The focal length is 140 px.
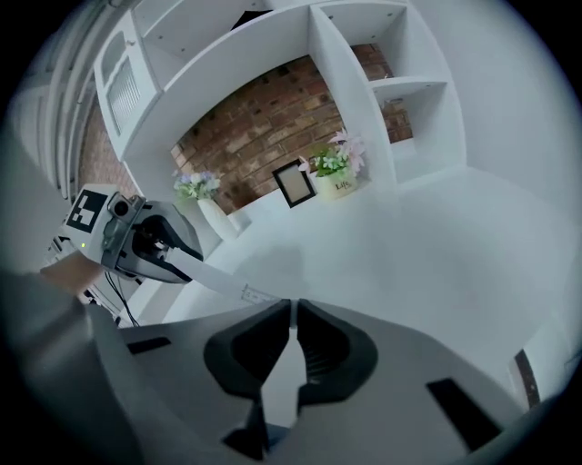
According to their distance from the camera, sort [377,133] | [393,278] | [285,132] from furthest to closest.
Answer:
[285,132]
[377,133]
[393,278]

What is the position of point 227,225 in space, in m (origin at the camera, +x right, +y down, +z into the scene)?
(-0.260, -0.033, 0.510)

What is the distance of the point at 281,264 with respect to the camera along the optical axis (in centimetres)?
26.9

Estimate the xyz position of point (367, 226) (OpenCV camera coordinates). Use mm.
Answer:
(140, -14, 242)

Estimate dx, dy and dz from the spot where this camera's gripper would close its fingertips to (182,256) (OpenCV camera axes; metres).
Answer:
(-0.097, -0.032, 0.000)

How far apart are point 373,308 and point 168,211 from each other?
0.26 m

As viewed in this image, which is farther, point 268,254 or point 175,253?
point 268,254

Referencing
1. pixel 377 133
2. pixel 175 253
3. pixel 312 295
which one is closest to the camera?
pixel 175 253

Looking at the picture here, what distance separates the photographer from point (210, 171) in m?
0.57

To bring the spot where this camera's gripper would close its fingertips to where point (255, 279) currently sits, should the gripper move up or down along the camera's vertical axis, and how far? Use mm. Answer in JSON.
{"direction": "down", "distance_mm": 39}

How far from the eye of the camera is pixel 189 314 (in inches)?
10.18

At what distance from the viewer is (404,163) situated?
1.170 feet

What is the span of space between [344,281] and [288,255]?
13.5 cm

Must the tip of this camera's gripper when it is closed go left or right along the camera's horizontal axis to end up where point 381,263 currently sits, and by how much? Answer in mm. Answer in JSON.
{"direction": "right", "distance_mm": 127}

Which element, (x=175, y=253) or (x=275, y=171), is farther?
(x=275, y=171)

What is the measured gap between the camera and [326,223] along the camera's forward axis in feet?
1.04

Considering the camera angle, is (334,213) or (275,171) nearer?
(334,213)

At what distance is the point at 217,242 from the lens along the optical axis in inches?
24.08

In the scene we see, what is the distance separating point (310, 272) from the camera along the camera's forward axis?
0.721 ft

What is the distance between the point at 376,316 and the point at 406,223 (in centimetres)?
16.8

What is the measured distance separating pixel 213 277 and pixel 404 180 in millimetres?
430

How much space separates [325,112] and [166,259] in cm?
63.7

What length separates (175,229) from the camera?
12.3cm

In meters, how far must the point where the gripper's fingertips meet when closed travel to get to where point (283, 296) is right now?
0.11

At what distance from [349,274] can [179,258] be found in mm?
202

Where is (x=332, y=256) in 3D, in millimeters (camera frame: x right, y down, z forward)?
(65, 38, 225)

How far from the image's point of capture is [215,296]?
27.7 cm
